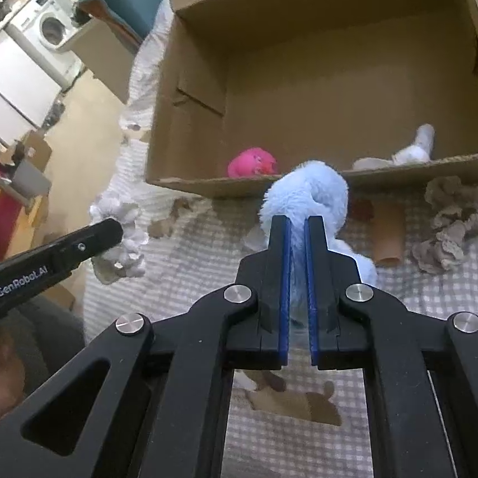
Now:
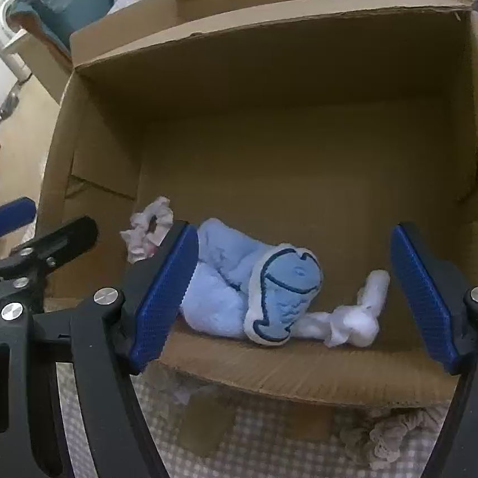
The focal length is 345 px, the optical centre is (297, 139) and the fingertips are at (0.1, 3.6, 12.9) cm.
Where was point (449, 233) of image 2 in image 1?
[471, 94]
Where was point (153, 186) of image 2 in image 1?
[237, 103]
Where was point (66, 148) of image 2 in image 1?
[173, 67]
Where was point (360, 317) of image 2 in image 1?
[415, 149]
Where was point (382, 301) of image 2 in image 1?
[431, 143]
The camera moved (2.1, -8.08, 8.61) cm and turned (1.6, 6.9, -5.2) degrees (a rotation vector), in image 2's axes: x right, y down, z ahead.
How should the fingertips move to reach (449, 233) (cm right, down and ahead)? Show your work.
Same point in image 1: (471, 94)
Lens distortion: too large to triangulate
Depth ≈ 20.5 cm
Right of the camera ≈ 10.0 cm
Down from the camera ≈ 6.2 cm
Offset = (right, down, depth) - fingertips = (10.0, 6.2, 20.5) - (0.1, 3.6, 12.9) = (9.9, 2.6, 7.6) cm
If I closed now, would that point be between the fingertips? no
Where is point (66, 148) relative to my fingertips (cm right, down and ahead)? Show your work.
Same point in image 1: (173, 67)
Lens distortion: too large to triangulate
Depth ≈ 21.8 cm
Right of the camera ≈ -17.4 cm
Down from the camera ≈ 0.7 cm
Offset = (right, down, depth) - fingertips = (-17.4, 0.7, 21.8) - (0.1, 3.6, 12.9) = (-17.5, -2.9, 8.9) cm
If I closed now, would that point be between the fingertips? no
